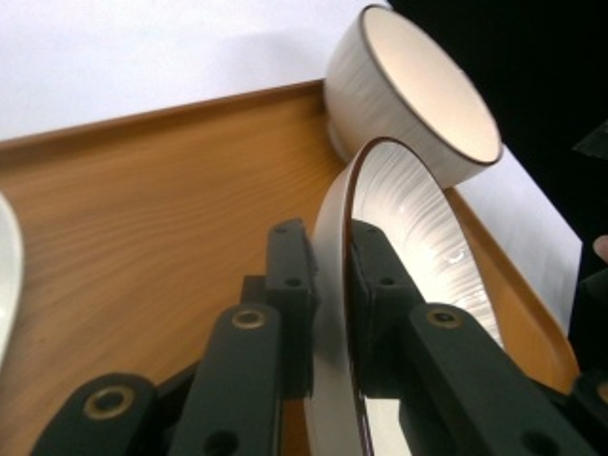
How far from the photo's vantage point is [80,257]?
5.18 inches

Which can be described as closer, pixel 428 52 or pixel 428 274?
pixel 428 274

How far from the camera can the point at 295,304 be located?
7.7 cm

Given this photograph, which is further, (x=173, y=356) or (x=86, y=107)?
(x=86, y=107)

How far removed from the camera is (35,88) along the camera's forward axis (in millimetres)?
154

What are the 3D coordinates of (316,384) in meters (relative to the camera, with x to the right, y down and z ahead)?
(0.002, 0.032, 0.084)

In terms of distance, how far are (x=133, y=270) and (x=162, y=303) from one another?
0.050ft

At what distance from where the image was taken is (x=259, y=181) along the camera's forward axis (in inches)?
7.97

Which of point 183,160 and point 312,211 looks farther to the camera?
point 312,211

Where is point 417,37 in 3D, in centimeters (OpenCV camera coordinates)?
(7.4, -12.6, 27.4)

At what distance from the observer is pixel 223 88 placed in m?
0.23

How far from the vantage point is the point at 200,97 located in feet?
0.70

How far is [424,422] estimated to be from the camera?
67mm

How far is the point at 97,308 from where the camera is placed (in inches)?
5.03

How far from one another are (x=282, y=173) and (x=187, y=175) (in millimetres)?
56

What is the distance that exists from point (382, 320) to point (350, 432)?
0.81 inches

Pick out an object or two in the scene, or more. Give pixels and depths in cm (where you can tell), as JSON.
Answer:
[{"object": "plate", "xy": [413, 228], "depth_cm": 20.2}, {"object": "tray", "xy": [147, 200], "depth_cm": 15.8}, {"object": "bowl", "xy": [413, 90]}]
